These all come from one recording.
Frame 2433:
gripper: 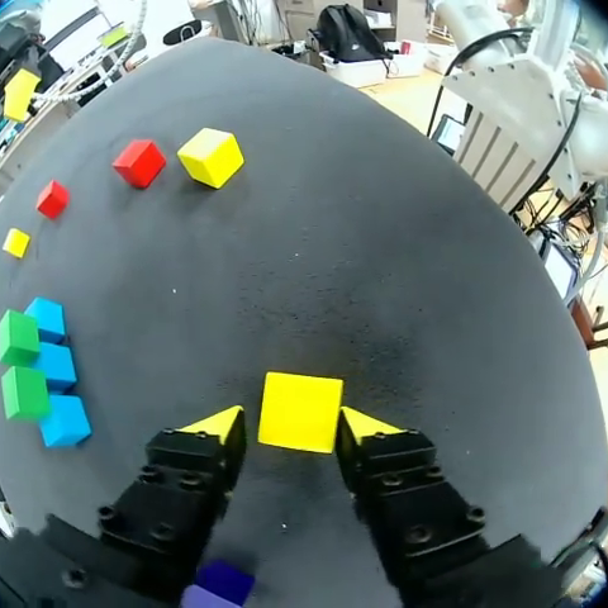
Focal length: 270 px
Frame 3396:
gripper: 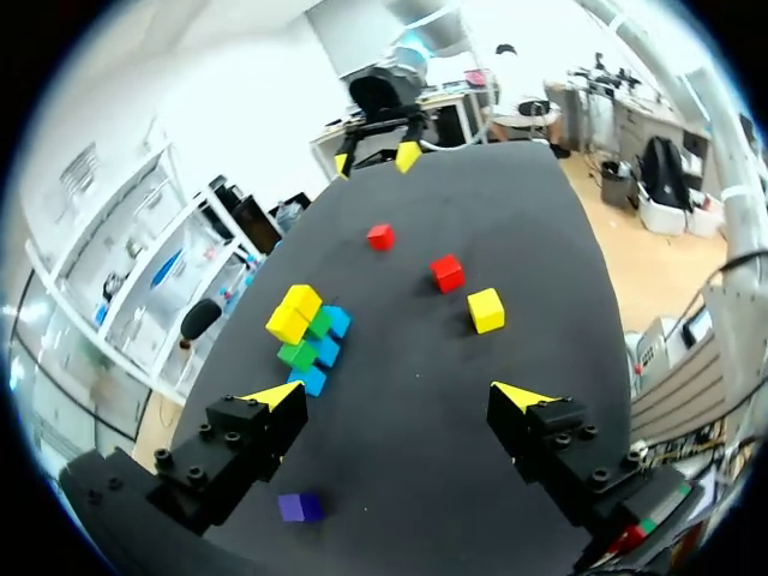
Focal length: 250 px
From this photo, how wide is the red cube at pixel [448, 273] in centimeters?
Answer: 3.6 centimeters
